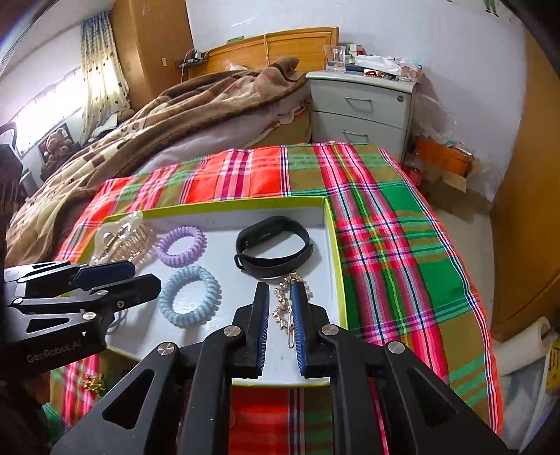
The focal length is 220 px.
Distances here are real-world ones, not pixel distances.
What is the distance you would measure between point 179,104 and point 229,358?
1167mm

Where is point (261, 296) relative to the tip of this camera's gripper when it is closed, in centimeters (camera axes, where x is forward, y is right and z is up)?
(-2.7, -0.9, 0.7)

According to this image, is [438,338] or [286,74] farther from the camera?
[286,74]

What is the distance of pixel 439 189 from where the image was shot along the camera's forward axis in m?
0.82

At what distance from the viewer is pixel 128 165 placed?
0.45 metres

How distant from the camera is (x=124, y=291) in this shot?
10.6 centimetres

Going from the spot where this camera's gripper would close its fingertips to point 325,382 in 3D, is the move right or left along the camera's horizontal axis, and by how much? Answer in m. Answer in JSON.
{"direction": "right", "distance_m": 0.024}

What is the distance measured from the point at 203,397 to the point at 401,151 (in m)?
0.85

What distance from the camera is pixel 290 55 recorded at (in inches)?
36.56

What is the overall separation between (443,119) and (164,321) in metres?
1.13

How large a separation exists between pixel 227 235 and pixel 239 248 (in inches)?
1.61

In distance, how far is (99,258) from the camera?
169 mm

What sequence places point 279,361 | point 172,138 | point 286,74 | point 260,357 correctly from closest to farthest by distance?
1. point 260,357
2. point 279,361
3. point 172,138
4. point 286,74

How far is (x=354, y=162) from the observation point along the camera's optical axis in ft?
0.92

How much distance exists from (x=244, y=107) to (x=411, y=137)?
0.73m

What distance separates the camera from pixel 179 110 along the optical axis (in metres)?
0.83

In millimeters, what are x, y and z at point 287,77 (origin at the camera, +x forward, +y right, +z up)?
(715, 39, 651)

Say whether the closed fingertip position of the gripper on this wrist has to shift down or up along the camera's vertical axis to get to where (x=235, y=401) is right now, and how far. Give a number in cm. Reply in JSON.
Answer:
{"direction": "down", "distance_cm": 7.5}

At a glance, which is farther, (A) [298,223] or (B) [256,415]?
(A) [298,223]

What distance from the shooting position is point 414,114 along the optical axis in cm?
69.6

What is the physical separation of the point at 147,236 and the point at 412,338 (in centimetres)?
27.3

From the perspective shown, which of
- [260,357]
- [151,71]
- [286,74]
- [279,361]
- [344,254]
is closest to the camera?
[260,357]

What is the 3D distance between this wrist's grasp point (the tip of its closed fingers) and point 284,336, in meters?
0.04

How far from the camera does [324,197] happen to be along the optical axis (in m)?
0.18

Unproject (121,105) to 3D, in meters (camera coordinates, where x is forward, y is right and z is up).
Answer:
(1.601, -1.767, 1.457)

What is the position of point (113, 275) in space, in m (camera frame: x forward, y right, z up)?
(0.136, -0.135, -0.033)

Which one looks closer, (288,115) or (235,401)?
(235,401)
